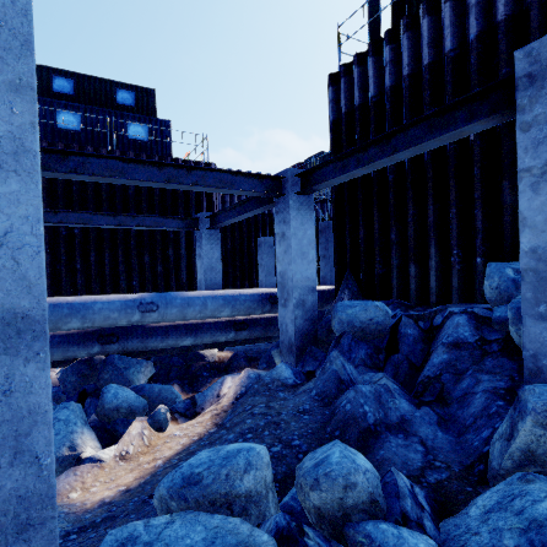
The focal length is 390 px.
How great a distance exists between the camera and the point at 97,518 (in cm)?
391

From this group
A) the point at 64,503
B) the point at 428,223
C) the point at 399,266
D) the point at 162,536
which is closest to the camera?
the point at 162,536

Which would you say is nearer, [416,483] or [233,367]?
[416,483]

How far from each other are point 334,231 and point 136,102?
1576cm

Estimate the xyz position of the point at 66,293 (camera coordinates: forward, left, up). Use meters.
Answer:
(14.45, 7.65, -0.78)

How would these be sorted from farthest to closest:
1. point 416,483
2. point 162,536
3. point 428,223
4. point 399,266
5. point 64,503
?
point 399,266
point 428,223
point 64,503
point 416,483
point 162,536

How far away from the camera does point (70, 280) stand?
14.6 meters

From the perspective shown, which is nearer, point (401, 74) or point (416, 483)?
point (416, 483)

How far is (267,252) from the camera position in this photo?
759 inches

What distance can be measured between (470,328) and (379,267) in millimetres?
3785

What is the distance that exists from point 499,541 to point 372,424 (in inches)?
79.4

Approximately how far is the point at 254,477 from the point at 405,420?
2309 mm

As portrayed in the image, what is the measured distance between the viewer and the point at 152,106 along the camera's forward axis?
844 inches

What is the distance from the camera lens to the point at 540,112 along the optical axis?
13.3 ft

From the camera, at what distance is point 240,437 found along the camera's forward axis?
15.3ft

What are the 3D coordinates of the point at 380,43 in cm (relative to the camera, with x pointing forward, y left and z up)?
(934, -247, 528)

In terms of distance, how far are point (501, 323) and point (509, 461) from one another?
270cm

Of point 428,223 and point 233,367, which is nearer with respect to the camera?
point 428,223

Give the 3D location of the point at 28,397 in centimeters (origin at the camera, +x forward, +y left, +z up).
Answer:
(139, 88, -45)

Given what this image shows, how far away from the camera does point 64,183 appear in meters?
14.7

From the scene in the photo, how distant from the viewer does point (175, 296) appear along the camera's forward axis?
29.0ft

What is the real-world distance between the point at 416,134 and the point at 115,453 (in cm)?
638

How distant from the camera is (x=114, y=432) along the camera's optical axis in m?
6.93
